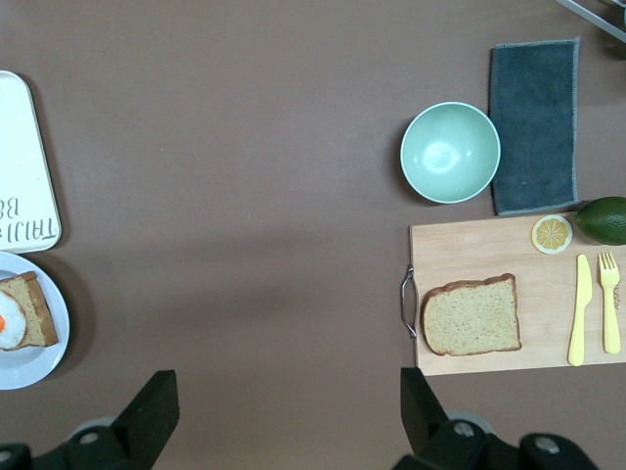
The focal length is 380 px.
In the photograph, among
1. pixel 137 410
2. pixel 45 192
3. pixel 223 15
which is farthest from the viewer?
pixel 45 192

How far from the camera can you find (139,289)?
59.0 centimetres

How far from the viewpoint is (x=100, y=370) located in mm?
608

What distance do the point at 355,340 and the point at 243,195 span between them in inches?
11.14

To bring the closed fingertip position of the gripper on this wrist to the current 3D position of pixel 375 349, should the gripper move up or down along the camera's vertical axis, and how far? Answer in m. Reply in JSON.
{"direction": "down", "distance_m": 0.117}

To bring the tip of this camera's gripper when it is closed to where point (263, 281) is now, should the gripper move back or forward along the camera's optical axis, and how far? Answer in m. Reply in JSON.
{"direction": "forward", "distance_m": 0.420}

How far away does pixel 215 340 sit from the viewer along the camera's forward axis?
1.959ft

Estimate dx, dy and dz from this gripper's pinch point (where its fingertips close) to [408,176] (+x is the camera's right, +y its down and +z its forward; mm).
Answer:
(138, -141, 351)

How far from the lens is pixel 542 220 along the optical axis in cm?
55.1

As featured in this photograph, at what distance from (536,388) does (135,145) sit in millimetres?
724

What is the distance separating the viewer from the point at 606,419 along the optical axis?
59.7cm

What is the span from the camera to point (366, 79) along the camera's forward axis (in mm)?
543

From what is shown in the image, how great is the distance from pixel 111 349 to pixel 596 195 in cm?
78.4

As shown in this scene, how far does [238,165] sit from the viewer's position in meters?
0.562

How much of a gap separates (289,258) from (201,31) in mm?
352

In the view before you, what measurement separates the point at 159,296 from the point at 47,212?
212mm

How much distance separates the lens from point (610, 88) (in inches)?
21.18

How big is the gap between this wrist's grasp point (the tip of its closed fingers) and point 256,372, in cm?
47.3

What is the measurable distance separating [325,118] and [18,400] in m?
0.673

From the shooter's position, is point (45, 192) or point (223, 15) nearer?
point (223, 15)

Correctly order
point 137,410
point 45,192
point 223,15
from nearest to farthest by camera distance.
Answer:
point 137,410 < point 223,15 < point 45,192

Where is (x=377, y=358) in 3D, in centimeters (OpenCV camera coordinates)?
(9.7, 19.3, 59.6)

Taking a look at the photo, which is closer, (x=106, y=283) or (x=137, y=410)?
(x=137, y=410)

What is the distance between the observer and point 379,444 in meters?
0.614

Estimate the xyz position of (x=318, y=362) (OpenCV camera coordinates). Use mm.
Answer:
(5, 200, 598)

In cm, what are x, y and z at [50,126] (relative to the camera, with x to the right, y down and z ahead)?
(-39.6, -16.4, 56.0)

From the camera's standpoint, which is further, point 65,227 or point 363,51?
point 65,227
